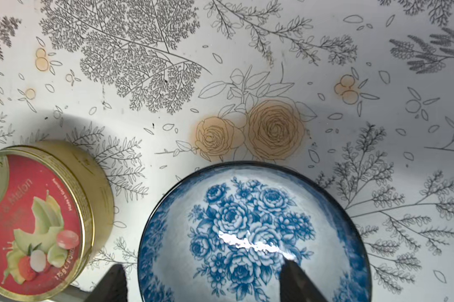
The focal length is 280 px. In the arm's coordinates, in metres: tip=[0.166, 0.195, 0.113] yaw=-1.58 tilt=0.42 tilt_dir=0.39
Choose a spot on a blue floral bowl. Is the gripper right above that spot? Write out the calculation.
Blue floral bowl: pixel (245, 214)
Where the gripper would land: (226, 190)
Error right in the picture ≈ 0.012 m
Error up in the picture ≈ -0.017 m
Picture right, in the arm's axes = (cos(yaw), sin(yaw)) = (cos(-1.58), sin(-1.58)) = (-0.009, -1.000)
Picture up, in the arm's axes = (-sin(yaw), cos(yaw)) = (1.000, -0.009)
Move = error right × picture right + error up × picture up = 0.012 × (-0.009, -1.000) + (-0.017) × (1.000, -0.009) = (-0.017, -0.012) m
Target = tip + move = (0.166, 0.195) + (-0.017, -0.012) = (0.149, 0.183) m
Distance to move = √((-0.017)² + (-0.012)²) = 0.021 m
Lined up (within 0.02 m)? 0.021 ≥ 0.02, so no
